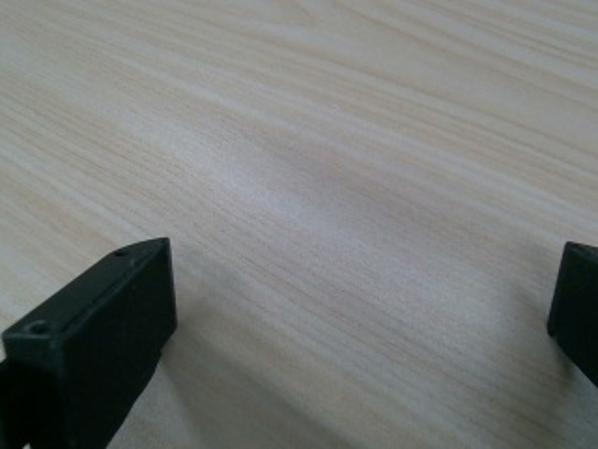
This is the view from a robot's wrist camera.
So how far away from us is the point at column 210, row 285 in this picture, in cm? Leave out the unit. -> 10.7
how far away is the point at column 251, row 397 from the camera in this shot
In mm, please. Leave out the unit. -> 94
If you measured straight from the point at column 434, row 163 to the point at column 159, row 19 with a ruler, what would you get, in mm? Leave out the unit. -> 115
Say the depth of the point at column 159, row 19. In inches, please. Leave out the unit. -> 6.1
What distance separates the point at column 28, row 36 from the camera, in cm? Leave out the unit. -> 15.4
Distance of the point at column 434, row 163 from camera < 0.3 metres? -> Yes.
